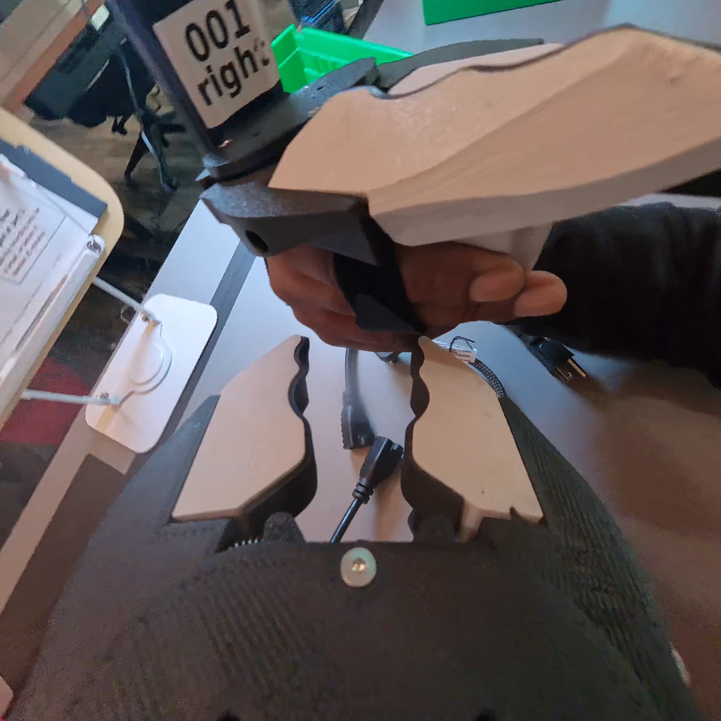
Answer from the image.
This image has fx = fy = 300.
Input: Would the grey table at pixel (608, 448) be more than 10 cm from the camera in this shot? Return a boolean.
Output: true
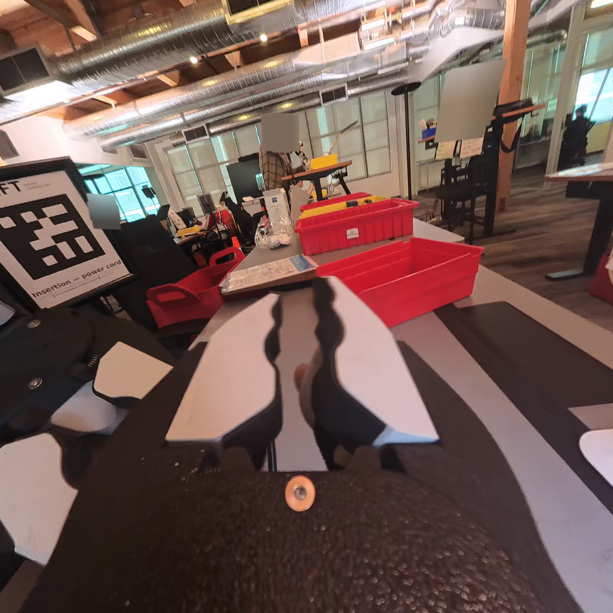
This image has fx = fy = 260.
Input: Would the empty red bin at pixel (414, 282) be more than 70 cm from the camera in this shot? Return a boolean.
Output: false
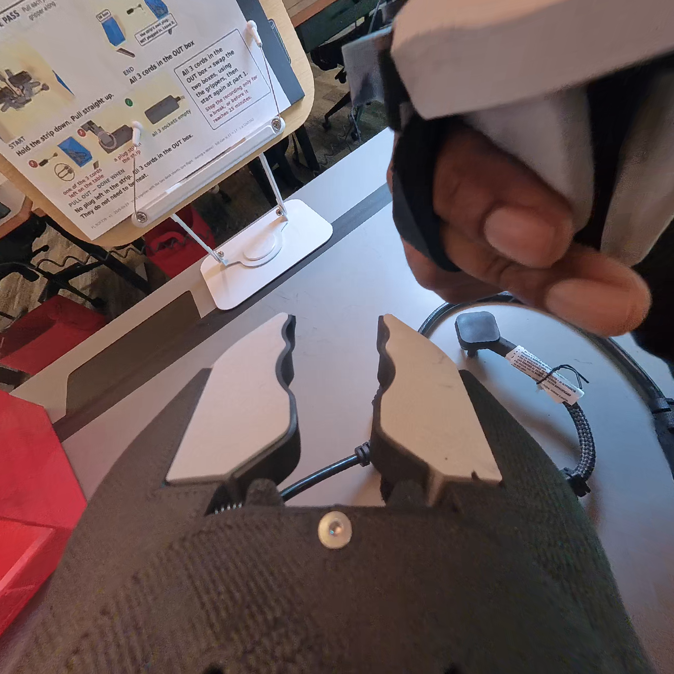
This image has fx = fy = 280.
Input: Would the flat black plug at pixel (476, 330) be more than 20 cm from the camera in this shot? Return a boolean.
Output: true
